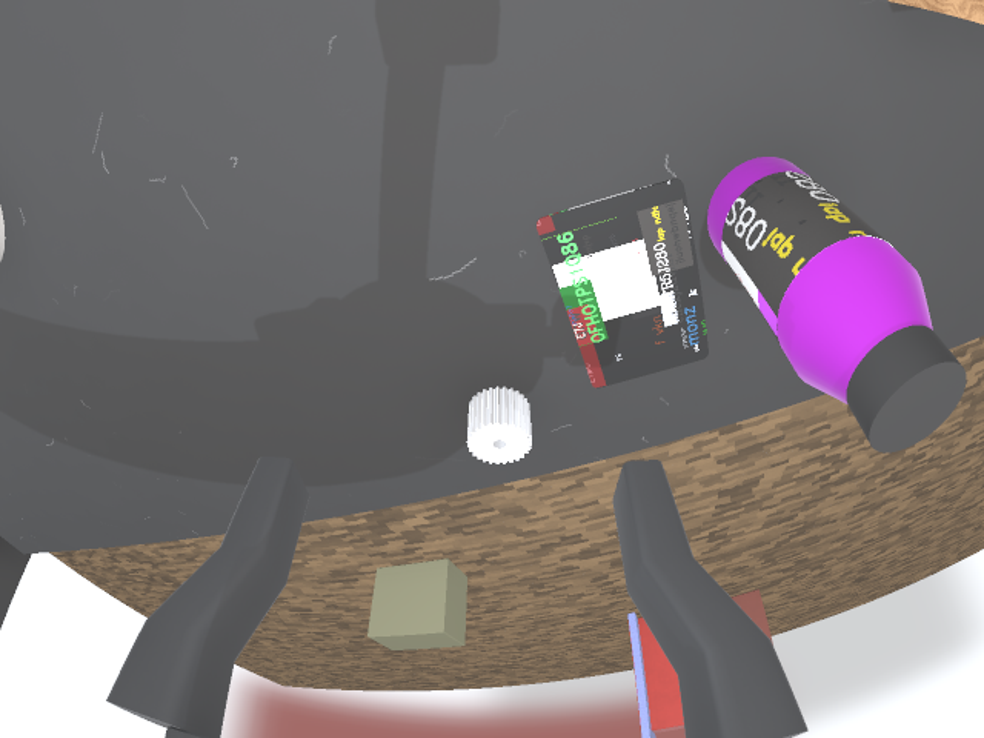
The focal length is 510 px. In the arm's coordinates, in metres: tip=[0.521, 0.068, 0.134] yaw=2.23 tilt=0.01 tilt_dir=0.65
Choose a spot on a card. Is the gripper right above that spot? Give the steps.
Card: pixel (629, 282)
Where the gripper would land: (470, 279)
Offset right in the picture: about 0.060 m
Offset up in the picture: about 0.000 m
Picture right, in the arm's axes = (cos(yaw), sin(yaw)) = (cos(2.23), sin(2.23)) = (-0.612, 0.790)
Picture up, in the arm's axes = (-sin(yaw), cos(yaw)) = (-0.790, -0.612)
Move = offset right * picture right + offset up * picture up = 0.060 * (-0.612, 0.790) + 0.000 * (-0.790, -0.612) = (-0.037, 0.047) m
New position = tip + move = (0.521, 0.068) + (-0.037, 0.047) = (0.484, 0.115) m
Length of the move = sqrt((-0.037)^2 + 0.047^2) = 0.060 m
Lined up (within 0.02 m)? 0.060 >= 0.02, so no
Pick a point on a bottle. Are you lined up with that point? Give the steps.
Bottle: pixel (837, 300)
Where the gripper would land: (470, 279)
Offset right in the picture: about 0.091 m
Offset up in the picture: about 0.044 m (measured parallel to the ground, though from here the point appears below the landing spot)
Picture right, in the arm's axes = (cos(yaw), sin(yaw)) = (cos(2.23), sin(2.23)) = (-0.612, 0.790)
Picture up, in the arm's axes = (-sin(yaw), cos(yaw)) = (-0.790, -0.612)
Move = offset right * picture right + offset up * picture up = 0.091 * (-0.612, 0.790) + 0.044 * (-0.790, -0.612) = (-0.090, 0.045) m
New position = tip + move = (0.521, 0.068) + (-0.090, 0.045) = (0.431, 0.113) m
Length of the move = sqrt((-0.090)^2 + 0.045^2) = 0.101 m
Lined up (within 0.02 m)? 0.101 >= 0.02, so no
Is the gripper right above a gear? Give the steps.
Gear: pixel (498, 426)
Where the gripper would land: (470, 279)
Offset right in the picture: about 0.010 m
Offset up in the picture: about -0.057 m
Picture right, in the arm's axes = (cos(yaw), sin(yaw)) = (cos(2.23), sin(2.23)) = (-0.612, 0.790)
Picture up, in the arm's axes = (-sin(yaw), cos(yaw)) = (-0.790, -0.612)
Move = offset right * picture right + offset up * picture up = 0.010 * (-0.612, 0.790) + (-0.057) * (-0.790, -0.612) = (0.039, 0.043) m
New position = tip + move = (0.521, 0.068) + (0.039, 0.043) = (0.560, 0.111) m
Length of the move = sqrt(0.039^2 + 0.043^2) = 0.058 m
Lined up (within 0.02 m)? 0.058 >= 0.02, so no
